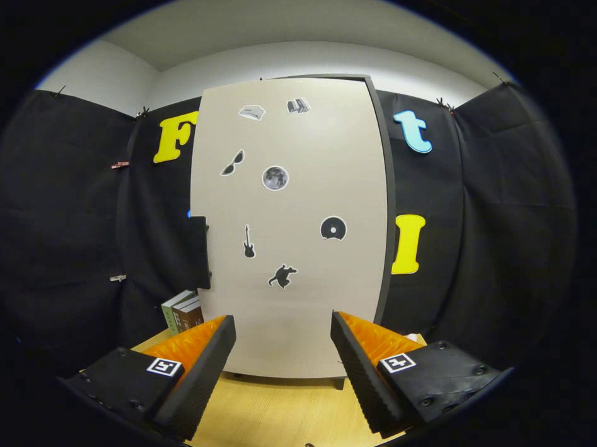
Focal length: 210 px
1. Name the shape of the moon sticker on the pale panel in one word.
Round
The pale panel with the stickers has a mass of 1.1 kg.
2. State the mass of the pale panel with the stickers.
The pale panel has a mass of 1.1 kg.
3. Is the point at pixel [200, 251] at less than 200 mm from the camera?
No.
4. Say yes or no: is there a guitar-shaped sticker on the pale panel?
Yes, there is.
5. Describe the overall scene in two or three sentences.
A large pale panel with several black, white and grey stickers stands on a light wooden surface, with black cloth hung behind and around it. Yellow and blue letters are fixed to the dark cloth on either side, and a couple of books stand at the lower left. Two black and orange gripper fingers with square markers reach in from the bottom of the view.
